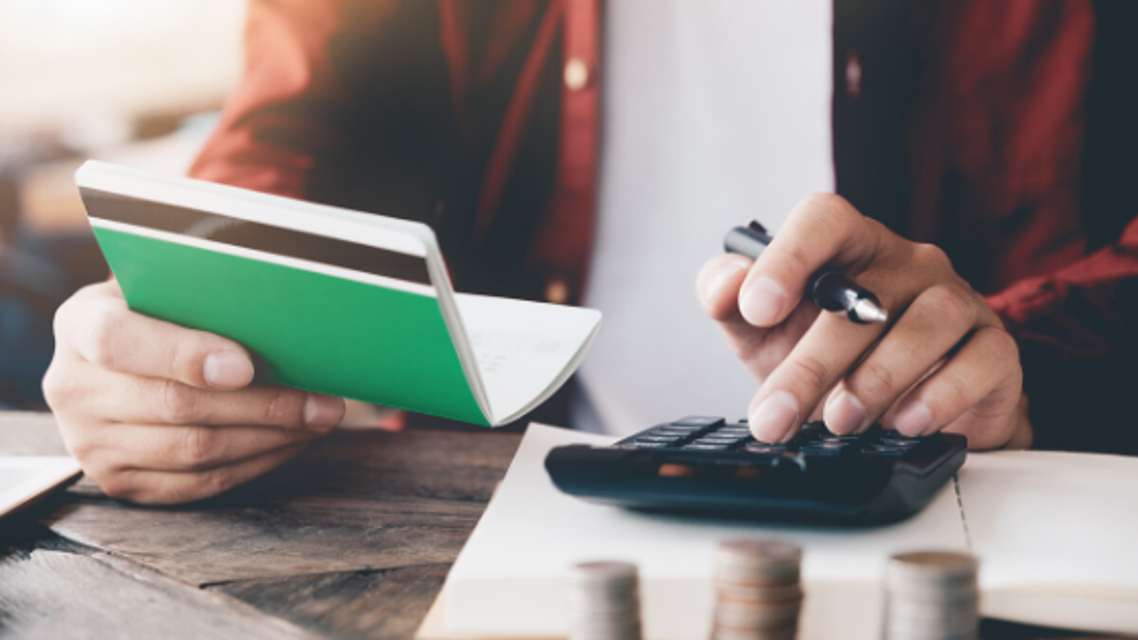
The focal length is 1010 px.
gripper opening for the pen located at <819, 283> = 1.1 cm
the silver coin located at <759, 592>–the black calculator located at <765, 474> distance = 7.4 cm
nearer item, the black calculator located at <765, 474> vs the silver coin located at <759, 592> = the silver coin
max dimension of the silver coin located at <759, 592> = 2.2 cm
